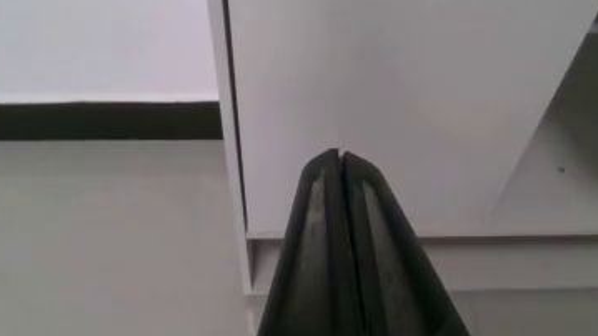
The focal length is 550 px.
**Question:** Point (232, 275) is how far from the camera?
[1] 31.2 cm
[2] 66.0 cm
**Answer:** 2

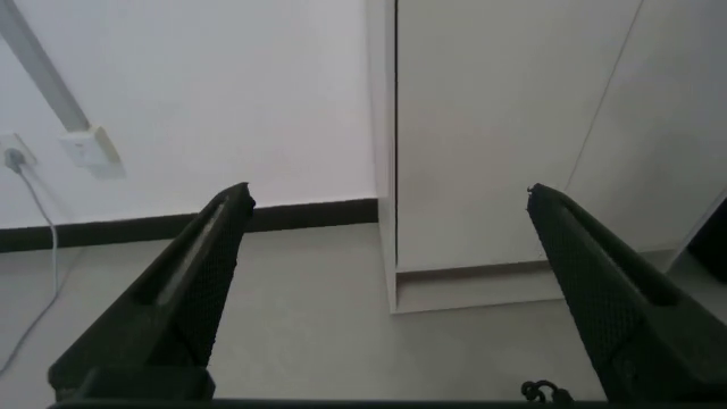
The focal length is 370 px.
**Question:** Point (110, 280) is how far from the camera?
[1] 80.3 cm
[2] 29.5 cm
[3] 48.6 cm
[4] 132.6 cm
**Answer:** 1

